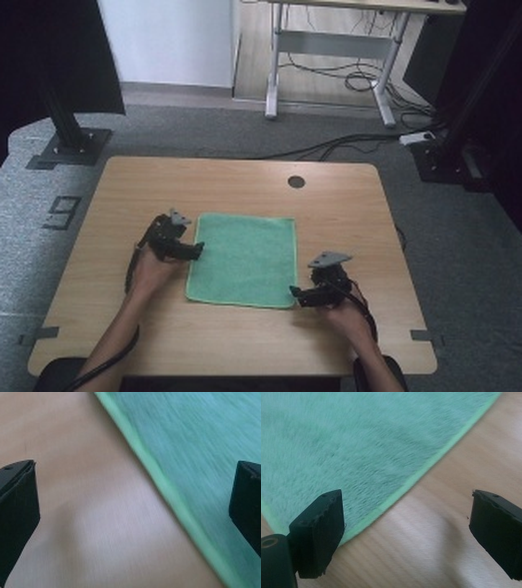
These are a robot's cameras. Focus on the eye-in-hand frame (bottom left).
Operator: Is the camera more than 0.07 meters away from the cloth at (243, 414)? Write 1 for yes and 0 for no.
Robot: 1
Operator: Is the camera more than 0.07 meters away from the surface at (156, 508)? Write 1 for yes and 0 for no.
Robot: 1
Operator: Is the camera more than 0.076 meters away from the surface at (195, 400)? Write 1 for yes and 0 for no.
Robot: 1
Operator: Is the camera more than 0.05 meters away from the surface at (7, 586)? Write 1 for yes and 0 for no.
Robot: 1
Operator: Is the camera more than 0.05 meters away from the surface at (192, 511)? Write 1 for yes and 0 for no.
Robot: 1
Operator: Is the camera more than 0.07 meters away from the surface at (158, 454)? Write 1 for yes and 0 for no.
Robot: 1
